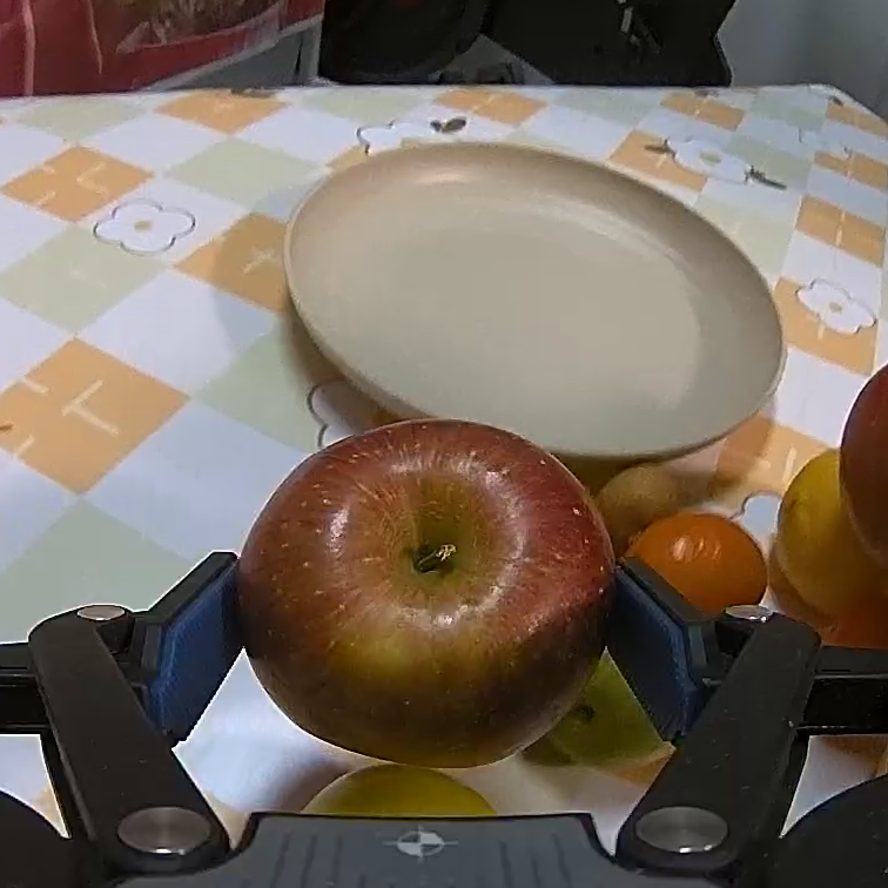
- Do you know how wide the red apple at pixel <423, 579> is?
A) 0.085 meters B) 0.126 meters C) 0.057 meters
- C) 0.057 meters
- Find which of the red apple at pixel <423, 579> and the beige plate at pixel <533, 294> lies farther from the camera.
A) the red apple B) the beige plate
- B) the beige plate
